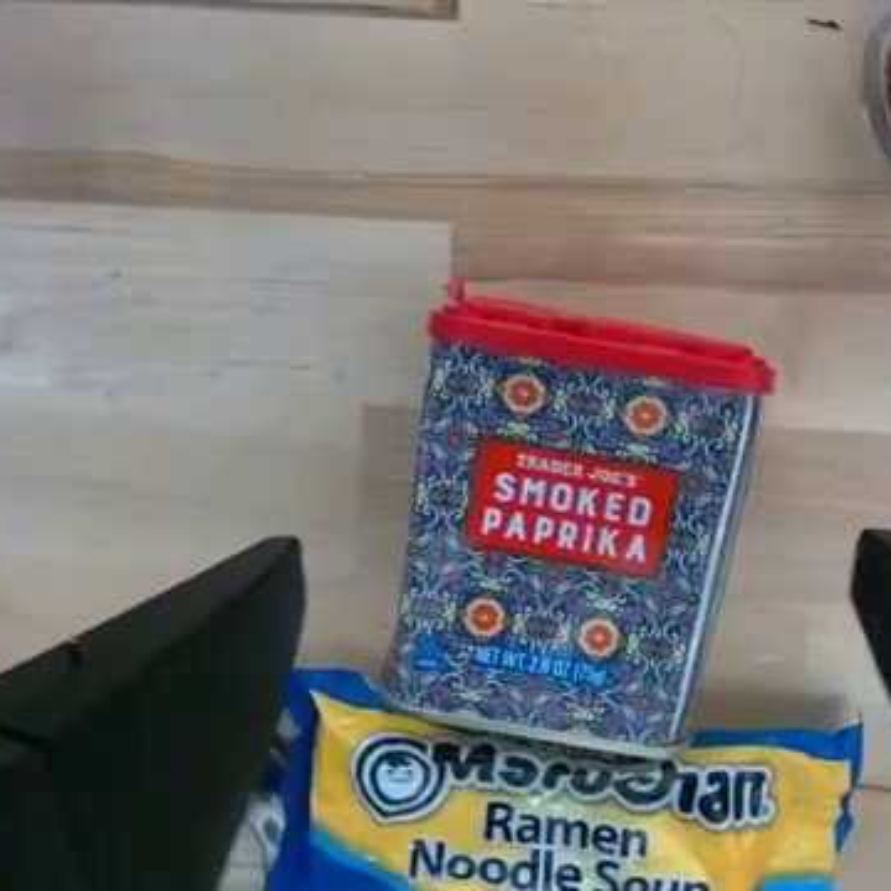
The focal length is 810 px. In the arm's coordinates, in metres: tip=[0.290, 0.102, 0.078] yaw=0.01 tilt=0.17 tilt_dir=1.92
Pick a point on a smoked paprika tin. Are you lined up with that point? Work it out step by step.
Smoked paprika tin: at (590, 417)
Where the gripper would land: (594, 505)
Error right in the image ≈ -0.001 m
Error up in the image ≈ 0.016 m
Image right, in the arm's axes = (cos(yaw), sin(yaw)) = (cos(0.01), sin(0.01)) = (1.000, 0.010)
Image up, in the arm's axes = (-sin(yaw), cos(yaw)) = (-0.010, 1.000)
Move = error right × image right + error up × image up = -0.001 × (1.000, 0.010) + 0.016 × (-0.010, 1.000) = (-0.001, 0.016) m
Goal = tip + move = (0.290, 0.102) + (-0.001, 0.016) = (0.289, 0.118) m
Distance to move = √((-0.001)² + 0.016²) = 0.016 m
Lined up (within 0.02 m)? 0.016 < 0.02, so yes
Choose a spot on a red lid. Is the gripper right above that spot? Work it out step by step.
Red lid: at (503, 325)
Where the gripper would land: (594, 505)
Error right in the image ≈ -0.017 m
Error up in the image ≈ 0.032 m
Image right, in the arm's axes = (cos(yaw), sin(yaw)) = (cos(0.01), sin(0.01)) = (1.000, 0.010)
Image up, in the arm's axes = (-sin(yaw), cos(yaw)) = (-0.010, 1.000)
Move = error right × image right + error up × image up = -0.017 × (1.000, 0.010) + 0.032 × (-0.010, 1.000) = (-0.017, 0.032) m
Goal = tip + move = (0.290, 0.102) + (-0.017, 0.032) = (0.273, 0.134) m
Distance to move = √((-0.017)² + 0.032²) = 0.036 m
Lined up (within 0.02 m)? 0.036 ≥ 0.02, so no
